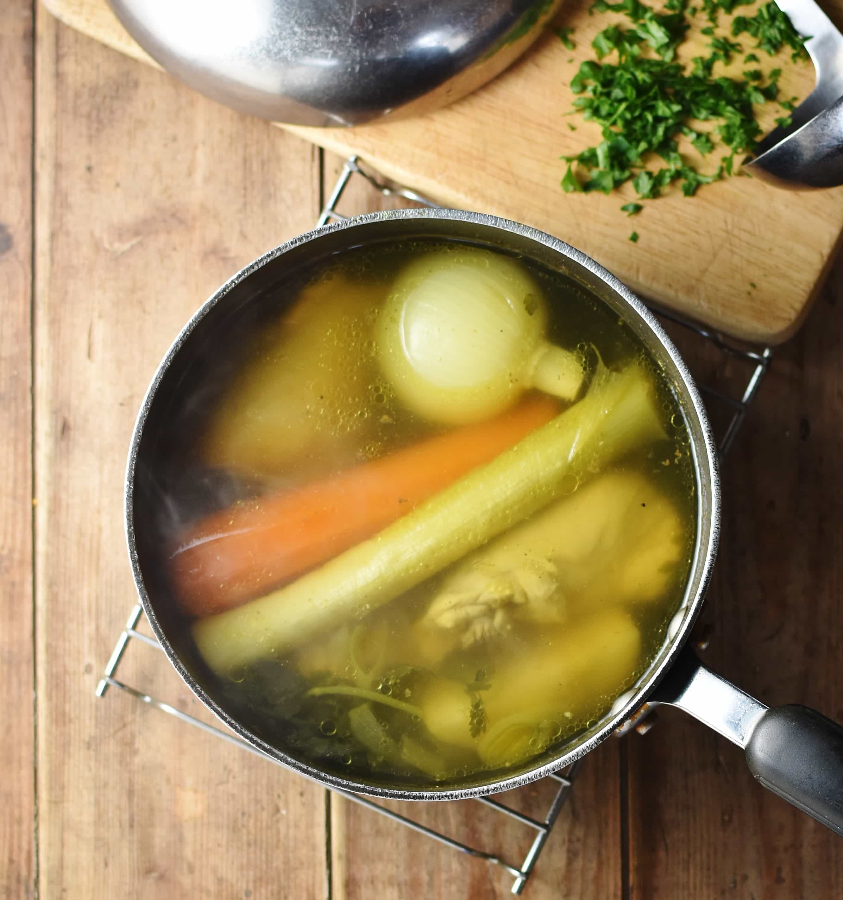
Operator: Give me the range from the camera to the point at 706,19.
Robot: around 55.5 centimetres
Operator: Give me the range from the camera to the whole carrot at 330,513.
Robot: around 49.6 centimetres
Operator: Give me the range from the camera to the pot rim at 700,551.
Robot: around 47.7 centimetres
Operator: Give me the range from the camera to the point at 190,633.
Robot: around 49.0 centimetres
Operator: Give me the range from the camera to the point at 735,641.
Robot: around 56.1 centimetres
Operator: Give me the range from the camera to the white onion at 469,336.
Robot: around 49.5 centimetres
